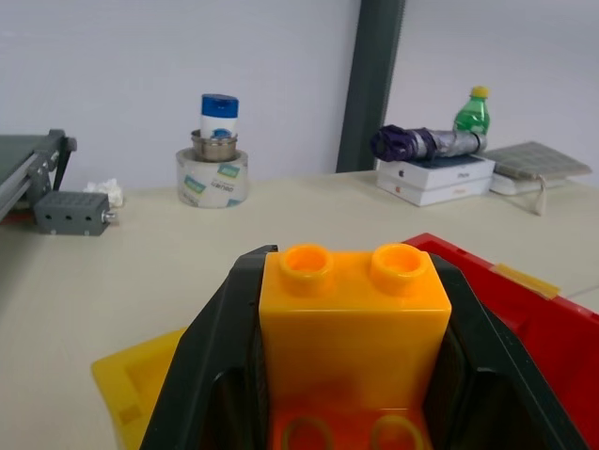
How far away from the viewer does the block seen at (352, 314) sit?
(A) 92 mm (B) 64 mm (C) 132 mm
B
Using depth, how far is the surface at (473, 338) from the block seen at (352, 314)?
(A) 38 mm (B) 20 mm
B
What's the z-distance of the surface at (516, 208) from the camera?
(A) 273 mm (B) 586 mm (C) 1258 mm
B
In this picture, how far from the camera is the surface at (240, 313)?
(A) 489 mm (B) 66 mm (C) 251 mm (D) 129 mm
B
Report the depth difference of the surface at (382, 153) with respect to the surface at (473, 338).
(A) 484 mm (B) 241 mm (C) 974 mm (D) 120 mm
A
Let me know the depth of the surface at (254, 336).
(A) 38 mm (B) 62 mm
B
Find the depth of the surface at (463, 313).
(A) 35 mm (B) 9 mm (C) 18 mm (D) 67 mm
D
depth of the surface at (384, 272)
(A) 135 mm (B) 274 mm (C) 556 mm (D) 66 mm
D
